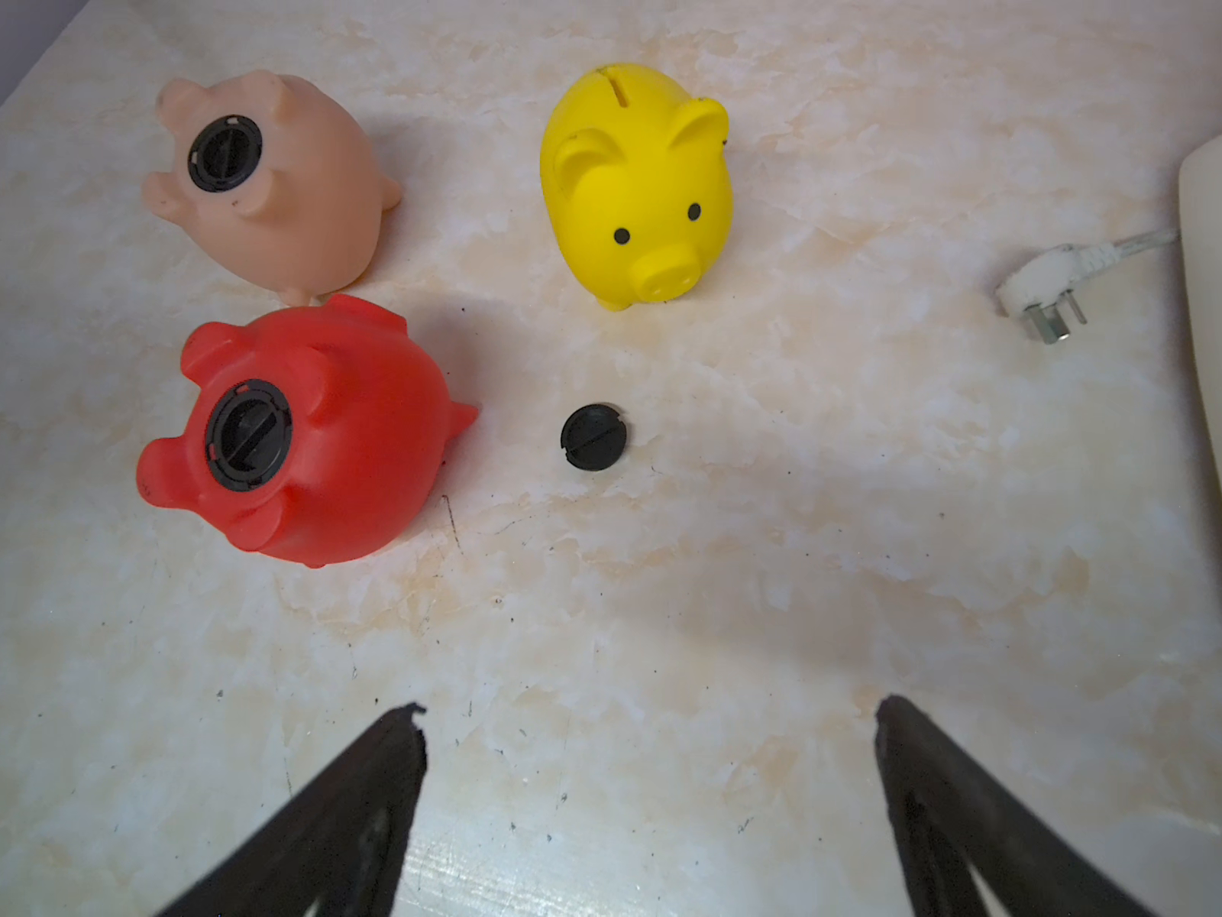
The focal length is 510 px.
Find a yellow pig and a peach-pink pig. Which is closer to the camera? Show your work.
Yellow pig: pixel (639, 158), depth ≈ 23.2 cm
Peach-pink pig: pixel (304, 229), depth ≈ 28.6 cm
Compare the depths: 23.2 < 28.6
Answer: yellow pig
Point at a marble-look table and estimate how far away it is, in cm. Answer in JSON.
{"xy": [725, 618], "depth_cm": 25.6}
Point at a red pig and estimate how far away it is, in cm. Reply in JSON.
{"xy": [384, 452], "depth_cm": 22.5}
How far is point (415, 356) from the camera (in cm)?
25.0
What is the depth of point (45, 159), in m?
0.456
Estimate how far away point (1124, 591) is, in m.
0.238
